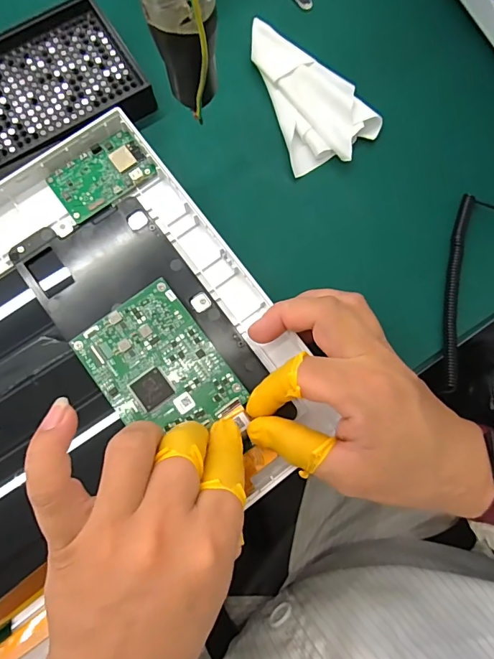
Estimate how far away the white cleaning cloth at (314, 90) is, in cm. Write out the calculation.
Edges: (255, 17), (311, 171)
True span ≈ 12.0 cm
Span in the image = √((311 - 255)² + (171 - 17)²) = 164 px
Focal length ≈ 420 px
Depth = focal length × true span / span in the image = 420 × 12.0 / 164 = 30.7 cm
